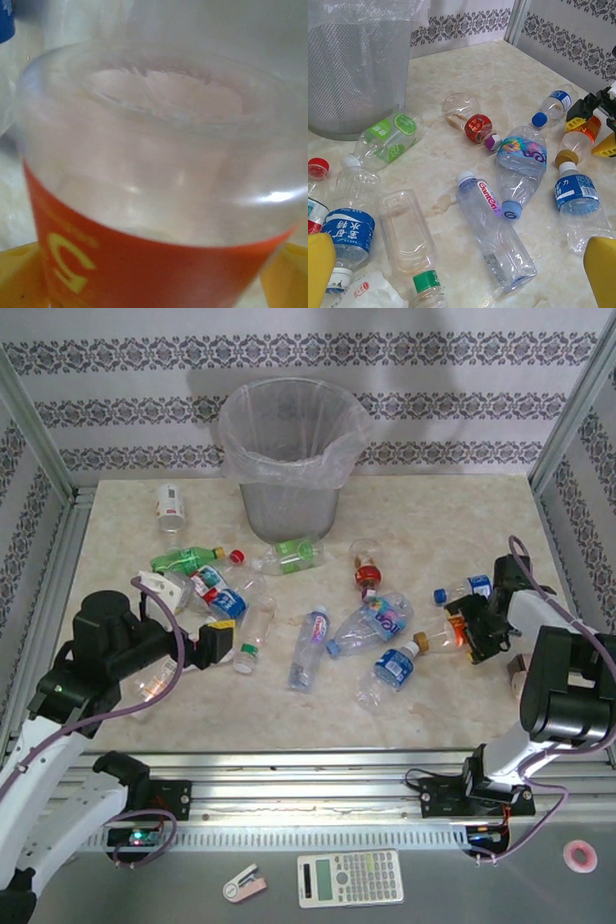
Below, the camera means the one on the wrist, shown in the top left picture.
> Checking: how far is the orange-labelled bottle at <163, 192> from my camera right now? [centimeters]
9.1 cm
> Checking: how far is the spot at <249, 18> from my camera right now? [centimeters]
6.9 cm
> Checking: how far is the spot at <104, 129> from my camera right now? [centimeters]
9.2 cm
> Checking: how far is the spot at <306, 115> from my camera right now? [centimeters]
7.5 cm
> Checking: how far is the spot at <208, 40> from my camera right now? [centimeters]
7.5 cm
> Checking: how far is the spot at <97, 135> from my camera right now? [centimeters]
9.3 cm
